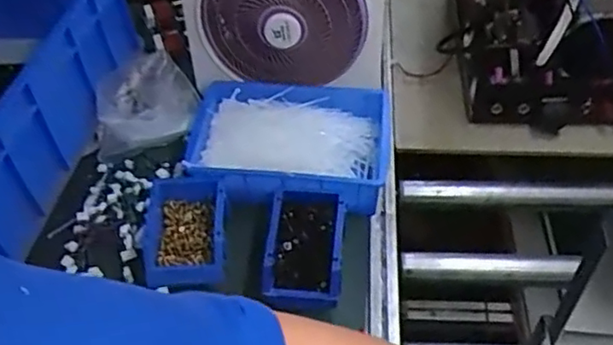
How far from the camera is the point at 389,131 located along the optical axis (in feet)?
3.42

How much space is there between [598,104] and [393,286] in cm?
48.2

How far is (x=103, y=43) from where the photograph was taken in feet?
3.58

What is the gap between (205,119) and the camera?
0.98 metres

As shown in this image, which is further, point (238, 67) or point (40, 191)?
point (238, 67)

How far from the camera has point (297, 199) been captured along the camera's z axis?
3.023 ft

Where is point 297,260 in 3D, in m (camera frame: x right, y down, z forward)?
(-0.012, 0.118, 0.868)

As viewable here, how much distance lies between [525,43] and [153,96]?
64.2 cm

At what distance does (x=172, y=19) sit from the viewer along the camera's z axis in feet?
4.15

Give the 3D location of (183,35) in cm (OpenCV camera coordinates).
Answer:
(-23.6, -26.2, 122.8)

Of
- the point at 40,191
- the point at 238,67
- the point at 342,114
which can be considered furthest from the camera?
the point at 238,67

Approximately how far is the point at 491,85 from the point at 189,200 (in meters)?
0.57

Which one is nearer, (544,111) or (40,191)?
(40,191)

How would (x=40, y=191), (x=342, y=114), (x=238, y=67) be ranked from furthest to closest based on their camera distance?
1. (x=238, y=67)
2. (x=342, y=114)
3. (x=40, y=191)

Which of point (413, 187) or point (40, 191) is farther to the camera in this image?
point (413, 187)

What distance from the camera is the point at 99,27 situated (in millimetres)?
1059

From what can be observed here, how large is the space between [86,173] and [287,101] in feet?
1.11

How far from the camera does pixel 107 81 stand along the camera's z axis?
1.08 metres

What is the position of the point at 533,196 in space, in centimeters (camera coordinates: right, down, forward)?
(37.5, 4.0, 106.3)

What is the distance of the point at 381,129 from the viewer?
3.316ft

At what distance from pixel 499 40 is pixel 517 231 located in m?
0.34

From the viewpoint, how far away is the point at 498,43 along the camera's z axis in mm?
1121

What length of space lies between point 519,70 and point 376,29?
267mm
